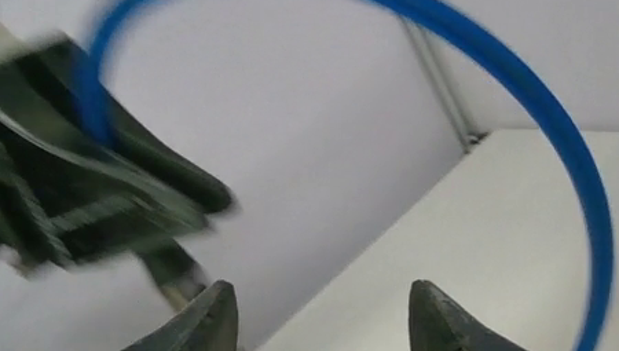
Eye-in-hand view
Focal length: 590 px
farther item, the spot at column 603, row 156 vs the spot at column 81, row 158	the spot at column 603, row 156
the spot at column 249, row 167 depth from viewpoint	898 mm
distance camera to the spot at column 556, row 57	830 mm
